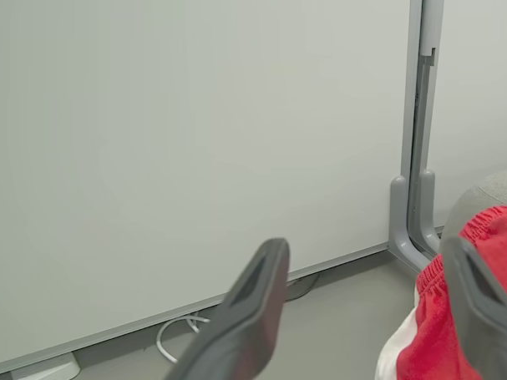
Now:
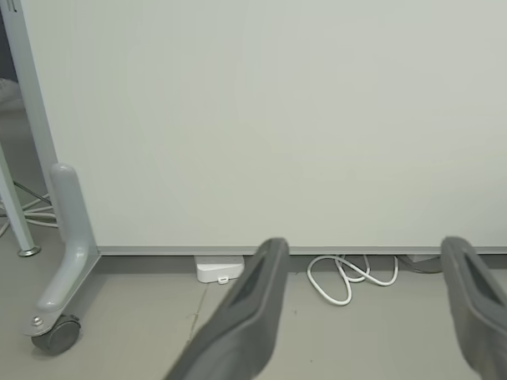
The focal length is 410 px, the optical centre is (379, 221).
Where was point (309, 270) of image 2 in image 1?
[158, 340]
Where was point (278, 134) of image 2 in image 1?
[62, 207]
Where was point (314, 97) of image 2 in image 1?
[93, 156]
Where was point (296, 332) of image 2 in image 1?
out of view
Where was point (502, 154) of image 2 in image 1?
[324, 166]
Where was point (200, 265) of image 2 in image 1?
out of view
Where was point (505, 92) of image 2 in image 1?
[306, 106]
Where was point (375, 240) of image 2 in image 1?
[221, 286]
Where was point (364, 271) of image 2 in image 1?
hidden
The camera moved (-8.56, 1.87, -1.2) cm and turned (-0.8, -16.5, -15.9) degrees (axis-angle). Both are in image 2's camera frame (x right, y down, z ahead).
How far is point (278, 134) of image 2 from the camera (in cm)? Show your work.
Same point in image 1: (62, 207)
Lens distortion: too large to triangulate
Estimated depth ≈ 70.3 cm
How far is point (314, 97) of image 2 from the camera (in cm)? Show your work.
Same point in image 1: (93, 156)
Lens distortion: too large to triangulate
Estimated depth ≈ 68.1 cm
